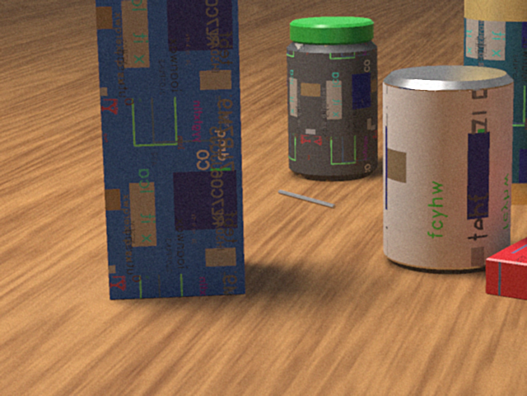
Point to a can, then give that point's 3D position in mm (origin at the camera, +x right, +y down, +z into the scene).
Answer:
[446,167], at (102, -17, 770)

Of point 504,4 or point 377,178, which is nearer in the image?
point 504,4

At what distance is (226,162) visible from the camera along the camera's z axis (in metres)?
0.74

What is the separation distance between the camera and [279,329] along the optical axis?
0.70 metres

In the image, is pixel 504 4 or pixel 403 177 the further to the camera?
pixel 504 4

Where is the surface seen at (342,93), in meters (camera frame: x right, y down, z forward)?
(0.058, -0.076, 1.014)

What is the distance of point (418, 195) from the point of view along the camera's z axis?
779 millimetres

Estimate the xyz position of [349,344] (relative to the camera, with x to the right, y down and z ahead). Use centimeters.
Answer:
(4.2, 7.1, 67.3)

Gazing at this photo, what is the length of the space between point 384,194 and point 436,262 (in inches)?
2.05

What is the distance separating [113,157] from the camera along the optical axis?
734 mm

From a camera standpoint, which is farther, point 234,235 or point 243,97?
point 243,97

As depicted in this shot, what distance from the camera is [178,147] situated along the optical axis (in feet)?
2.41

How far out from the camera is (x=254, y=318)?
71.6cm

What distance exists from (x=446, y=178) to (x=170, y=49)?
0.17 metres

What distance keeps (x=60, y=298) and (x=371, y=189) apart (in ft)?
1.04

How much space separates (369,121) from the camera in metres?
1.03

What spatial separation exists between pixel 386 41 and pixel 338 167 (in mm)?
911

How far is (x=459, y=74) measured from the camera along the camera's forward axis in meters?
0.79
